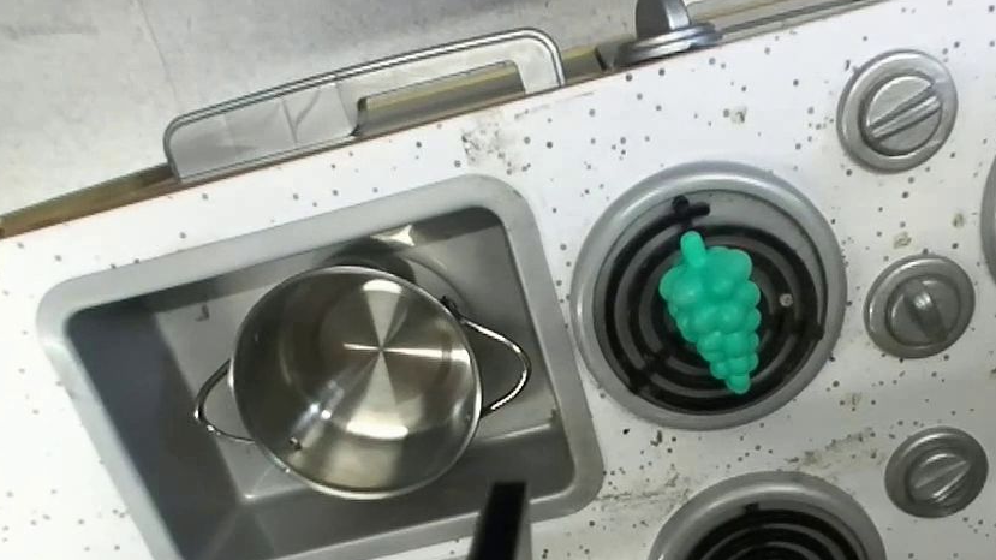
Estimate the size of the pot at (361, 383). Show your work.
True size ≈ 12.9 cm
Edge pixels: (248, 315), (467, 448)
Apparent size = √((467 - 248)² + (448 - 315)²) = 256 px
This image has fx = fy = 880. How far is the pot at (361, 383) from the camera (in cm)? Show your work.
Depth = focal length · true size / apparent size = 880 · 12.9 / 256 = 44.3 cm
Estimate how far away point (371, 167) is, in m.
0.410
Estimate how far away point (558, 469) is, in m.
0.482
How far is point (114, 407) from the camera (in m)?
0.458
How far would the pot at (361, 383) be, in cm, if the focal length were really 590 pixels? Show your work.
Depth = focal length · true size / apparent size = 590 · 12.9 / 256 = 29.7 cm
